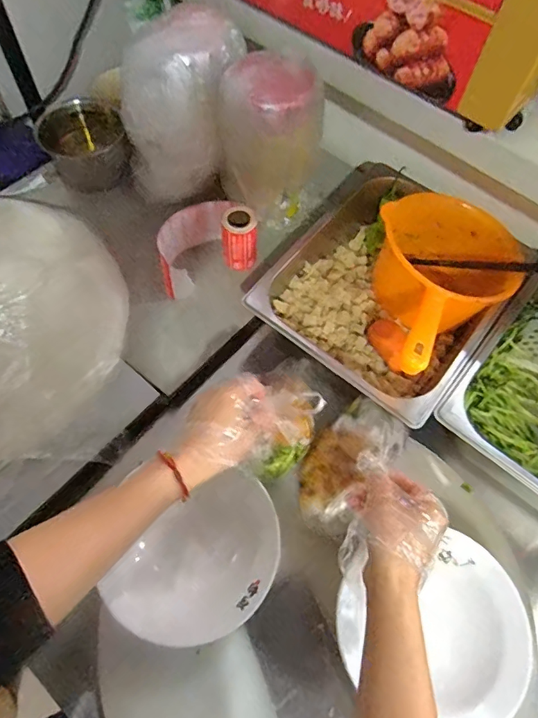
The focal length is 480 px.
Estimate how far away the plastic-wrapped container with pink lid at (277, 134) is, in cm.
63.6
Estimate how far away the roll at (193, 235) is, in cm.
66.4
